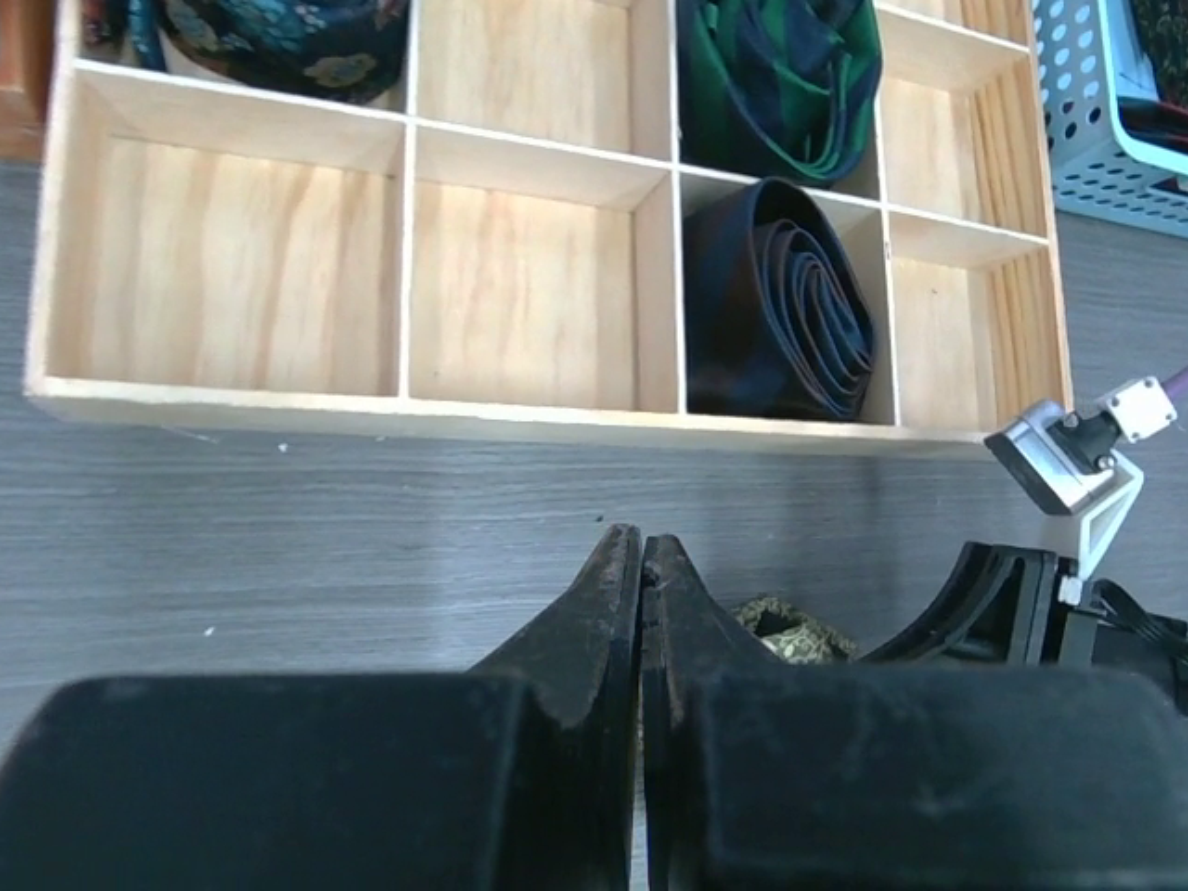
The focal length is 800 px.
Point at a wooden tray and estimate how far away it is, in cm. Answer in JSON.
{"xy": [325, 268], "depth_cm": 32.3}
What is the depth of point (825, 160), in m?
0.361
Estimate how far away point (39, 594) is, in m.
0.274
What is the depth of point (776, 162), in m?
0.343
